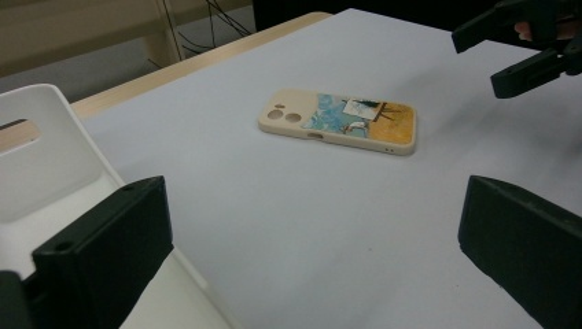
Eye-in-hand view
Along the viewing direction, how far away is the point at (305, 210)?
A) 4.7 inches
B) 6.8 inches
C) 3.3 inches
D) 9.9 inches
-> D
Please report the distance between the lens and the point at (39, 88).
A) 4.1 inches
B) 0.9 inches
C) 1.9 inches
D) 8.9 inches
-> D
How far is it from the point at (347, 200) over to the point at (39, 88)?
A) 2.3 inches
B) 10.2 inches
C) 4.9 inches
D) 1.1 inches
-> B
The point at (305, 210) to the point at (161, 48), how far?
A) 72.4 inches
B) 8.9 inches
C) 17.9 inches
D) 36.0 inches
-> A
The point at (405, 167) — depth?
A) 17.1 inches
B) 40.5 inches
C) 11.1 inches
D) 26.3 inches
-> C
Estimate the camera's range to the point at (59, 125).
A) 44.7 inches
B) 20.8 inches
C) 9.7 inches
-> C
